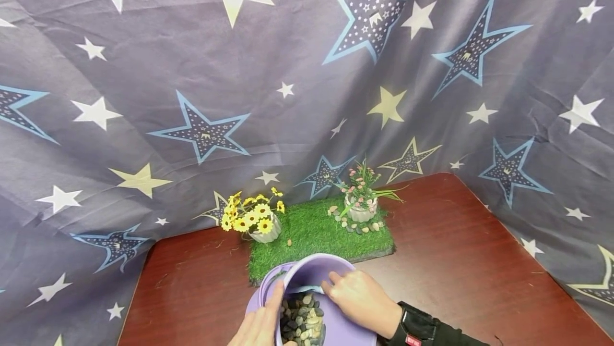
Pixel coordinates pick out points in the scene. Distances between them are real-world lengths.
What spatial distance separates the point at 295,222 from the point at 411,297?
355 millimetres

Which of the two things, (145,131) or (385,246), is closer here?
(145,131)

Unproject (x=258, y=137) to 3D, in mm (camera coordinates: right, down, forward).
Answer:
(-131, -88, 520)

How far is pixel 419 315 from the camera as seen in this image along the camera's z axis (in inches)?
13.90

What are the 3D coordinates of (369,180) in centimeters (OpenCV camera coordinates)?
(13.8, 2.2, 62.2)

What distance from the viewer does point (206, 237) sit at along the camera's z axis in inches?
28.58

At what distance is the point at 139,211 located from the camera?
0.587 meters

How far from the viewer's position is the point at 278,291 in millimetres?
340

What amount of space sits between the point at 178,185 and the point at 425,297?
64.0cm

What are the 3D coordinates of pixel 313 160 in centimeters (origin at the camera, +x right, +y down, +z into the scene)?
(-1.0, -3.6, 58.9)

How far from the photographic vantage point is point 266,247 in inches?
25.91

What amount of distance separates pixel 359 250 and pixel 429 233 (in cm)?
19.7

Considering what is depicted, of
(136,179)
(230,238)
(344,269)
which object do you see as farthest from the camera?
(230,238)

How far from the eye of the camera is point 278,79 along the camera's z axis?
423 mm

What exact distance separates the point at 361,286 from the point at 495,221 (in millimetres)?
478

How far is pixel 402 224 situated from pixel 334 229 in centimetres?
19.1

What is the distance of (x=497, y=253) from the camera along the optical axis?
1.870 feet

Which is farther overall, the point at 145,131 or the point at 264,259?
the point at 264,259

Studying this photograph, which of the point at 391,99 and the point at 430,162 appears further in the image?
the point at 430,162

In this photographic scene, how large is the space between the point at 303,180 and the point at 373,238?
0.259 m

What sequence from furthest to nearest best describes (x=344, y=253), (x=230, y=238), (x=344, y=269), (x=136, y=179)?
(x=230, y=238), (x=344, y=253), (x=136, y=179), (x=344, y=269)

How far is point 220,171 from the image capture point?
0.587m

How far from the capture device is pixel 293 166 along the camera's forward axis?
22.53 inches
